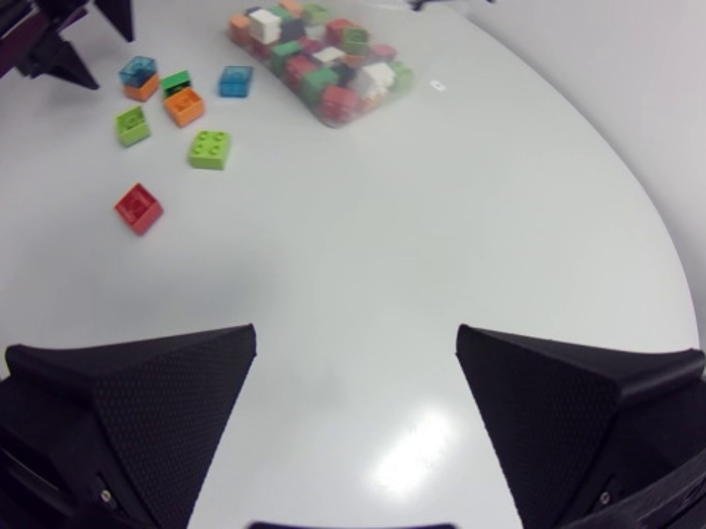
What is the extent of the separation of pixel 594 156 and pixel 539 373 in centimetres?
55.5

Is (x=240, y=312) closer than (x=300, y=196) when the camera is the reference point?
Yes

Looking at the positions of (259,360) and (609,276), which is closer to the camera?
(259,360)

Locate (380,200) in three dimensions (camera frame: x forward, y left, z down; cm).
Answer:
(30.9, -2.5, -6.0)

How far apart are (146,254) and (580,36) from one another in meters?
0.699

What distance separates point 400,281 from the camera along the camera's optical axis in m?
0.286

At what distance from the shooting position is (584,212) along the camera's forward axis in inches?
14.69

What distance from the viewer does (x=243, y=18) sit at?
317 mm

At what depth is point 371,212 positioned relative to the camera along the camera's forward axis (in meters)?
0.302

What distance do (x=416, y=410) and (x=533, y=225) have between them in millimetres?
241

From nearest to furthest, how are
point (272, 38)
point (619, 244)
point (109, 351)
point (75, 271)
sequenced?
point (109, 351) < point (75, 271) < point (272, 38) < point (619, 244)

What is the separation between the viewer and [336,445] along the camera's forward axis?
231mm

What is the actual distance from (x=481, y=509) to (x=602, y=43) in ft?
2.240

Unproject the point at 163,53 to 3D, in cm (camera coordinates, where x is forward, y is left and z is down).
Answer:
(32.2, 25.1, -27.2)

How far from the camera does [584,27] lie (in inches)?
13.99

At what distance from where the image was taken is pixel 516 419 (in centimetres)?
6.7

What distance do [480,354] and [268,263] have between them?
0.209 meters

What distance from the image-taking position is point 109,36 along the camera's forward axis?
1.044 feet

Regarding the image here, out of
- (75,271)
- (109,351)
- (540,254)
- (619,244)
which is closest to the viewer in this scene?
(109,351)

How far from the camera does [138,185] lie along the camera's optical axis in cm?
24.2

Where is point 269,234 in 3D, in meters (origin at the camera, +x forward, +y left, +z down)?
(0.276, 0.070, -0.025)

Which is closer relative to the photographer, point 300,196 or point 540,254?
point 300,196

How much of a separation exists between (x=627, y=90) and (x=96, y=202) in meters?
0.775
